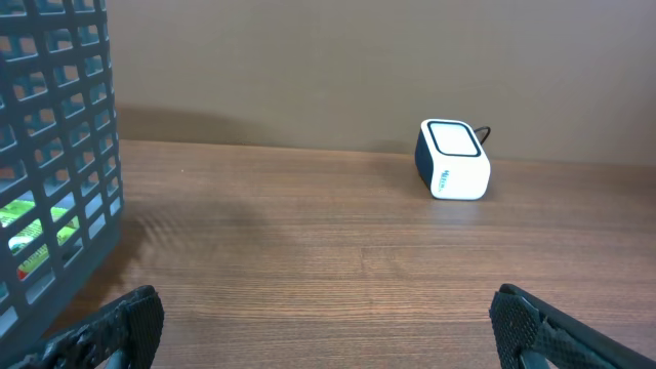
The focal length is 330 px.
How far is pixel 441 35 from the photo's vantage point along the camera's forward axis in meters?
0.55

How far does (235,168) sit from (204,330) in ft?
1.00

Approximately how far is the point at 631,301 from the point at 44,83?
0.56m

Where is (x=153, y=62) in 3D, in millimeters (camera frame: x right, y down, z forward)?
(-290, -204, 546)

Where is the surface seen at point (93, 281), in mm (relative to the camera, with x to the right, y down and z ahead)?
(-225, 92, 315)

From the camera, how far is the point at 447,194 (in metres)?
0.50

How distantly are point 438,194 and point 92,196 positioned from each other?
427mm

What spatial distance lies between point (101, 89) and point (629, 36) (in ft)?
2.57

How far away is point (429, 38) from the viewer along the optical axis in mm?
549

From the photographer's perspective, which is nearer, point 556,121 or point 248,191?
point 248,191

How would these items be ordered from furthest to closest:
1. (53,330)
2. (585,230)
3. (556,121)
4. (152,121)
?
(556,121) > (152,121) > (585,230) > (53,330)

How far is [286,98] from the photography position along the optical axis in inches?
23.19

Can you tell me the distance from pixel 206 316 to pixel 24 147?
0.18 metres

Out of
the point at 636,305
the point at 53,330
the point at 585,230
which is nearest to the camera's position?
the point at 53,330

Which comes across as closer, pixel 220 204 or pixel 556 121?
pixel 220 204

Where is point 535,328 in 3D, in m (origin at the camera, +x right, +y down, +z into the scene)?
(0.048, 0.033, 0.076)

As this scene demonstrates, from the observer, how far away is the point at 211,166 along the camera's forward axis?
541mm

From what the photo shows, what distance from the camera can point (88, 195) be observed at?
29.0 centimetres

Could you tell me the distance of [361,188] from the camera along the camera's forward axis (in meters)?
0.52

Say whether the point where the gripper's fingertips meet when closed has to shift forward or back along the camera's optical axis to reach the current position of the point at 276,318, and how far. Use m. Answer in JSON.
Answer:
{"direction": "forward", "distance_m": 0.202}

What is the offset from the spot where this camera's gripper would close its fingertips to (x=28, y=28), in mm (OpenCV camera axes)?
(-183, -130, 107)

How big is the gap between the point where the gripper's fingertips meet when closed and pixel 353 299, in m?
0.24

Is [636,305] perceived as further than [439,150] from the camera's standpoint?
No

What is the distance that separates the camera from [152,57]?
542 millimetres

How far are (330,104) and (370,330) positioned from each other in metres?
0.41

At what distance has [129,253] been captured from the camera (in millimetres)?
352

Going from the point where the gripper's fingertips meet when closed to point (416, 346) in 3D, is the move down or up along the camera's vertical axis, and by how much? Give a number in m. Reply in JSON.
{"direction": "down", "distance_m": 0.105}
